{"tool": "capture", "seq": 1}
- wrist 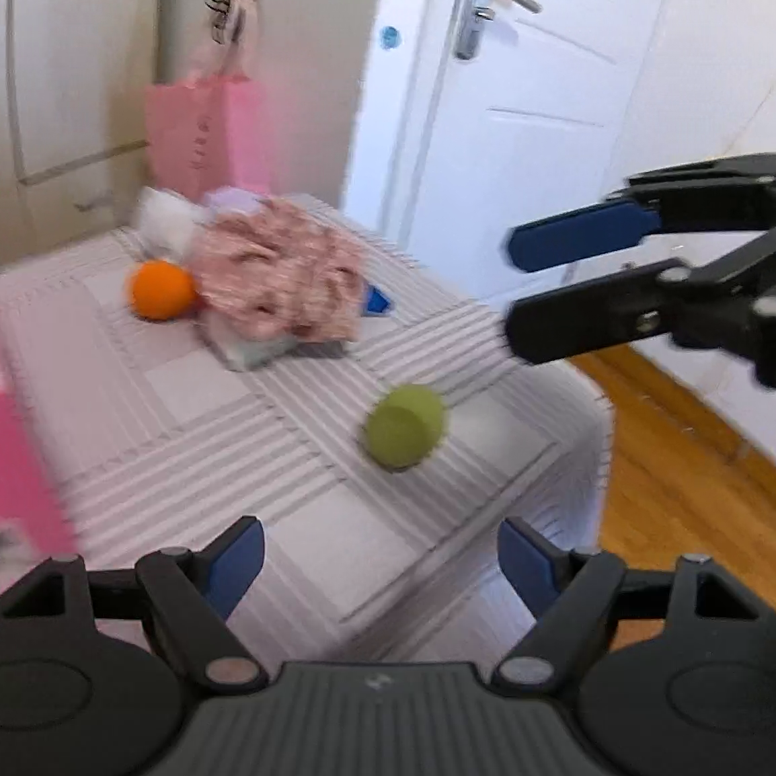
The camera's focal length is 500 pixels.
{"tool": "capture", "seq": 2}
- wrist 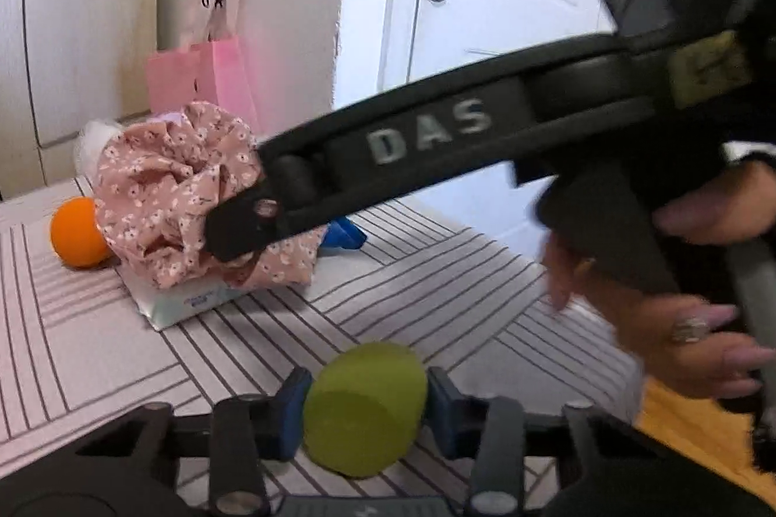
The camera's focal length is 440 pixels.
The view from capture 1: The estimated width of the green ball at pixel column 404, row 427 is 5.0cm.
